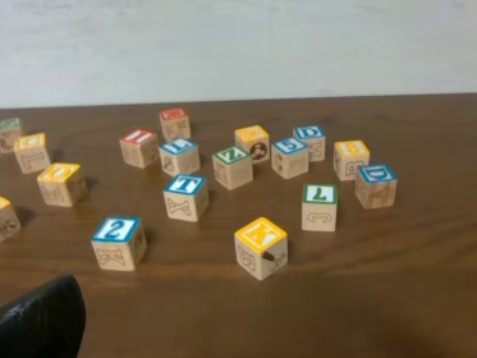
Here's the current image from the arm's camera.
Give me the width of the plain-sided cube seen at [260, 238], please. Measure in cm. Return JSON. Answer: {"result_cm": 4.6}
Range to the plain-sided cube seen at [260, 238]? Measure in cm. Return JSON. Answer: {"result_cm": 31.4}
